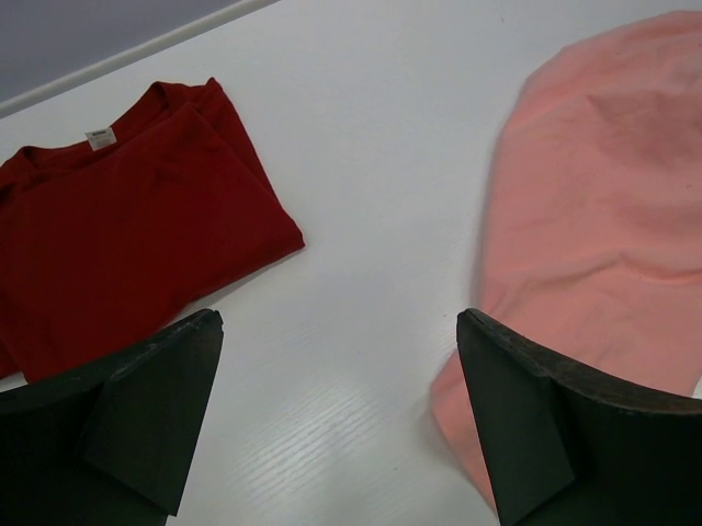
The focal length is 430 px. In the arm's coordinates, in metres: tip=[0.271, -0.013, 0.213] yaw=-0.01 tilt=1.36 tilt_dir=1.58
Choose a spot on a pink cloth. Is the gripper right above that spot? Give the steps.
Pink cloth: pixel (590, 269)
Going straight down, the gripper lands at: (368, 410)
Offset right in the picture ≈ 0.190 m
Offset up in the picture ≈ 0.110 m
Picture right, in the arm's axes = (cos(yaw), sin(yaw)) = (cos(-0.01), sin(-0.01)) = (1.000, -0.010)
Picture up, in the arm's axes = (-sin(yaw), cos(yaw)) = (0.010, 1.000)
Move = offset right × picture right + offset up × picture up = 0.190 × (1.000, -0.010) + 0.110 × (0.010, 1.000) = (0.191, 0.108) m
New position = tip + move = (0.271, -0.013) + (0.191, 0.108) = (0.462, 0.095) m
Distance to move = √(0.191² + 0.108²) = 0.219 m
Lined up (within 0.02 m)? 0.219 ≥ 0.02, so no
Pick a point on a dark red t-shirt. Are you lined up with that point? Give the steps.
Dark red t-shirt: pixel (121, 232)
Going straight down, the gripper lands at: (368, 410)
Offset right in the picture ≈ -0.221 m
Offset up in the picture ≈ 0.152 m
Picture right, in the arm's axes = (cos(yaw), sin(yaw)) = (cos(-0.01), sin(-0.01)) = (1.000, -0.010)
Picture up, in the arm's axes = (-sin(yaw), cos(yaw)) = (0.010, 1.000)
Move = offset right × picture right + offset up × picture up = -0.221 × (1.000, -0.010) + 0.152 × (0.010, 1.000) = (-0.219, 0.154) m
New position = tip + move = (0.271, -0.013) + (-0.219, 0.154) = (0.052, 0.141) m
Distance to move = √((-0.219)² + 0.154²) = 0.268 m
Lined up (within 0.02 m)? 0.268 ≥ 0.02, so no
